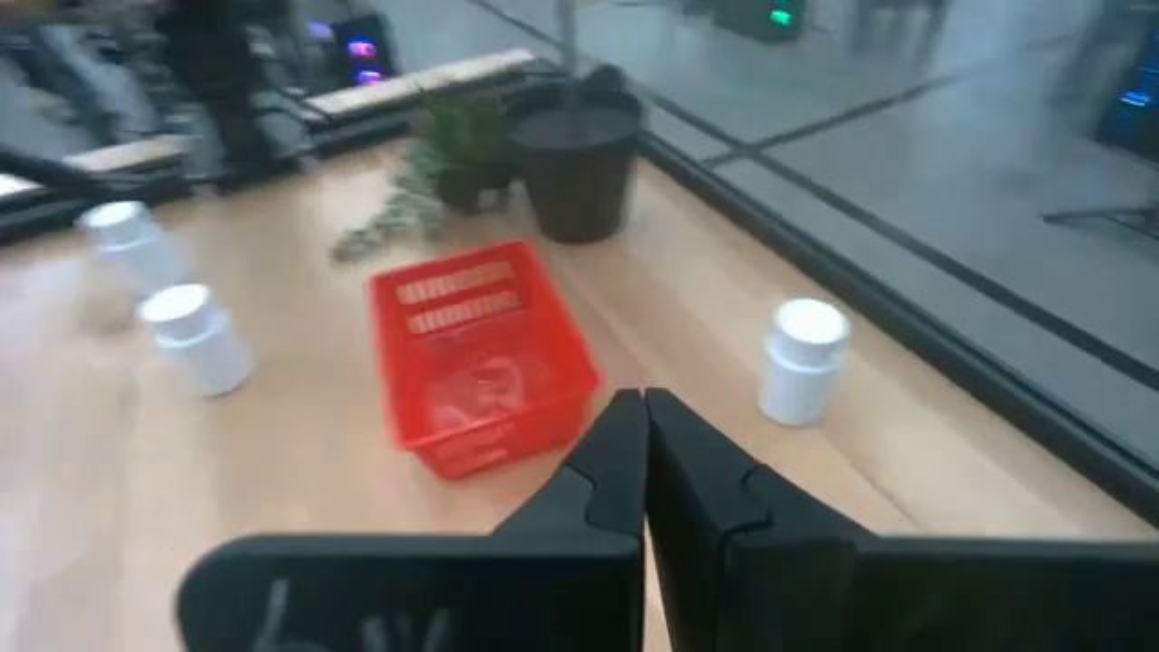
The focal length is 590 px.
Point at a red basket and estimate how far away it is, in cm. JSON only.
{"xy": [489, 370], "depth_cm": 40.3}
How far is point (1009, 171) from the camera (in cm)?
213.6
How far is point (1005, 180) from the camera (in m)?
2.088
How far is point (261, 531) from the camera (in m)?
0.323
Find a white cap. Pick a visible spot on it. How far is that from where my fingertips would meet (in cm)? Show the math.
Where the fingertips would meet: pixel (635, 425), depth ≈ 10.9 cm
White cap: pixel (810, 335), depth ≈ 31.8 cm
Ahead = object depth − fingertip depth = 31.8 − 10.9 = 20.9 cm
Right of the fingertips ≈ 11.5 cm
Down from the fingertips ≈ -1.3 cm
Distance = √(ahead² + right² + down²) = √(20.9² + 11.5² + (-1.3)²) = 23.9 cm
